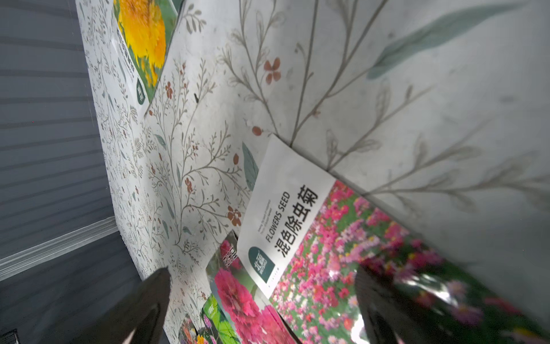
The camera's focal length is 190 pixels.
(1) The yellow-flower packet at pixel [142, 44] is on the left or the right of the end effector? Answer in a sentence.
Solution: In the photo, the yellow-flower packet at pixel [142, 44] is found to the left of the gripper.
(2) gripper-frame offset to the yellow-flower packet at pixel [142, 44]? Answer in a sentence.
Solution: In the end effector's own frame, reaching the yellow-flower packet at pixel [142, 44] takes a move of 5.0 inches to the left, 4.2 inches up and 6.4 inches forward.
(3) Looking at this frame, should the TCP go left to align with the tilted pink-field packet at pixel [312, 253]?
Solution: no
